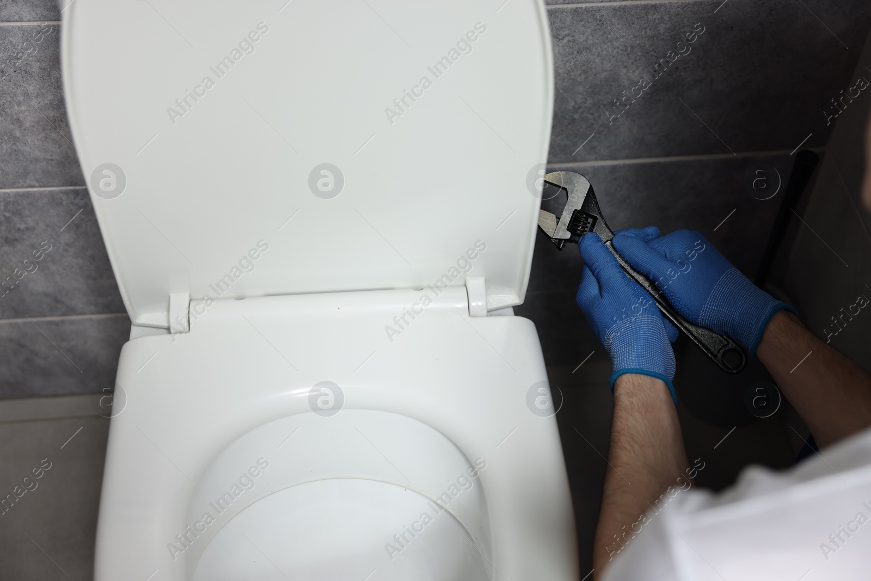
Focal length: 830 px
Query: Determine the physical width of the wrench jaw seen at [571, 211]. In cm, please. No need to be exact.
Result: 7
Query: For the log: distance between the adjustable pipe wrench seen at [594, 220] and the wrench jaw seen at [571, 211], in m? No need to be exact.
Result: 0.02
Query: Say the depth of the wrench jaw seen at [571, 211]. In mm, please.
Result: 713
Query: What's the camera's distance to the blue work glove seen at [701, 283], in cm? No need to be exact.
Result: 72
